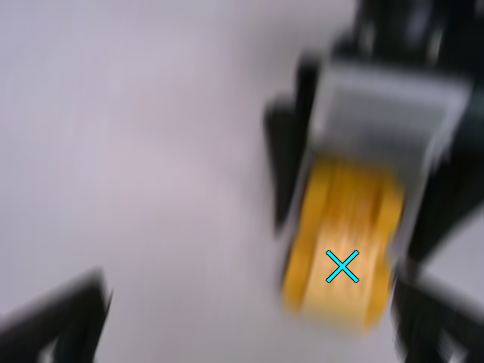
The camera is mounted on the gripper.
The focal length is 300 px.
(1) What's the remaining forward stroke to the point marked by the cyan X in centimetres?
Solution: ~5.2 centimeters
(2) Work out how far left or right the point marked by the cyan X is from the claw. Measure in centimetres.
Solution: right 5.0 centimeters
